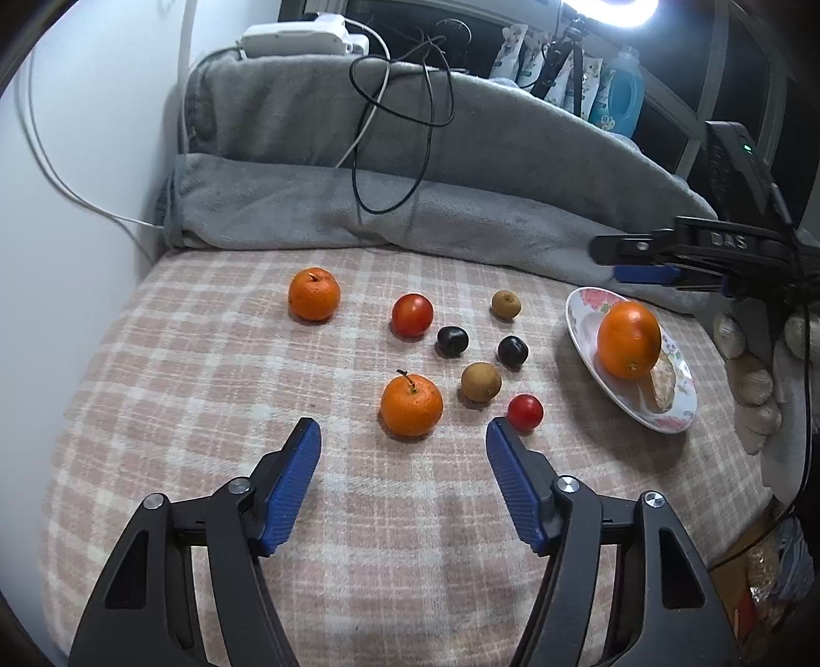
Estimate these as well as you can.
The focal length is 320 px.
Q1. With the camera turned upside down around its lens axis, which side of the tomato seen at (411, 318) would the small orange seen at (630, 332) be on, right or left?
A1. left

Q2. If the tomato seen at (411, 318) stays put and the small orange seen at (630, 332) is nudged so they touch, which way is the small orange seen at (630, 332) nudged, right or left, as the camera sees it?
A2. left

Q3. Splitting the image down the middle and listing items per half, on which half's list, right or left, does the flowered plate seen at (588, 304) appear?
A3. right

